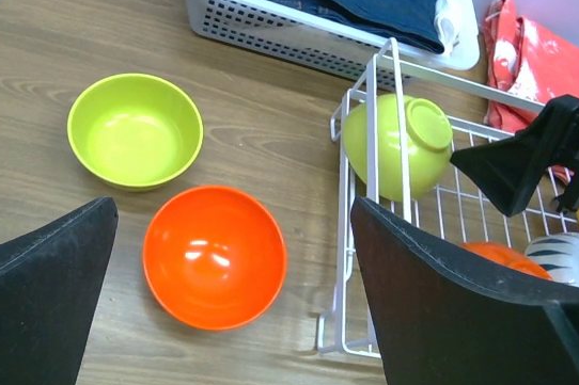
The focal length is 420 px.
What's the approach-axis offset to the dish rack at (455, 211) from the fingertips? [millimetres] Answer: That'd be 175mm.
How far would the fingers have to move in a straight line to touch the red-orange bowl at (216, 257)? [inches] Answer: That's about 8in.
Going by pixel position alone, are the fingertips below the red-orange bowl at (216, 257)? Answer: No.
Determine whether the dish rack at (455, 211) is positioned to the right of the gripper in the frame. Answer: Yes
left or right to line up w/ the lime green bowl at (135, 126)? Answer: Left, judging by the image.
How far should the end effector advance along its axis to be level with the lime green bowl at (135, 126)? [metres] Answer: That'd be 0.20m.
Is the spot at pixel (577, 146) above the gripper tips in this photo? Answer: Yes.
